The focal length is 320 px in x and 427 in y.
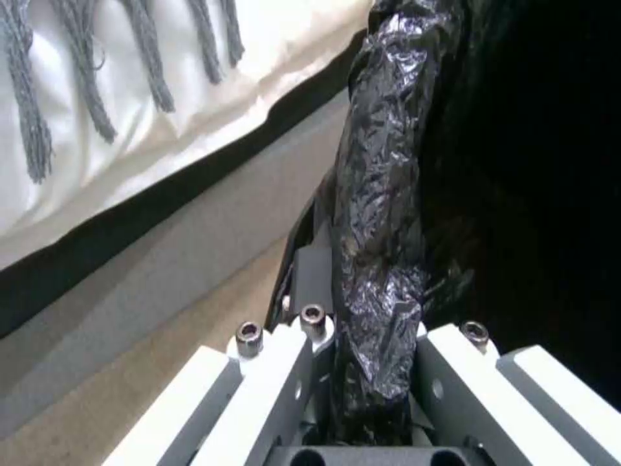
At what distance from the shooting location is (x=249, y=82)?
1.246ft

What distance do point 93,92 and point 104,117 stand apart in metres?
0.017

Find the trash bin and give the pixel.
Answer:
[381,213]

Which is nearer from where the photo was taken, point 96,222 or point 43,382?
point 96,222

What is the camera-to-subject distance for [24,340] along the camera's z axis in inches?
16.04

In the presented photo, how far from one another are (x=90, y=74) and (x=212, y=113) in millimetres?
127

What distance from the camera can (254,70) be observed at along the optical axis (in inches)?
14.89

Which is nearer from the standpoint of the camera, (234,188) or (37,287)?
(37,287)

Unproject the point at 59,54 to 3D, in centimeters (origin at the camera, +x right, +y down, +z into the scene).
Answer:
(-19.4, -10.3, 24.0)

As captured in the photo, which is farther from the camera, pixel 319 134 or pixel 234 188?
pixel 319 134

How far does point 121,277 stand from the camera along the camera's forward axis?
0.464 meters

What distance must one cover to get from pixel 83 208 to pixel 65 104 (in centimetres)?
9.7

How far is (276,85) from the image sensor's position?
18.38 inches

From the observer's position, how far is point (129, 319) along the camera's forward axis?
0.503m

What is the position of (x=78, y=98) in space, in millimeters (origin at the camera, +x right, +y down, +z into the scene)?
(-194, -85, 261)

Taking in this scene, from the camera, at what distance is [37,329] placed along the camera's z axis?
0.413 metres

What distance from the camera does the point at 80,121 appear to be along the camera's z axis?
0.878 ft

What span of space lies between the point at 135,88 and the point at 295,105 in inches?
13.20
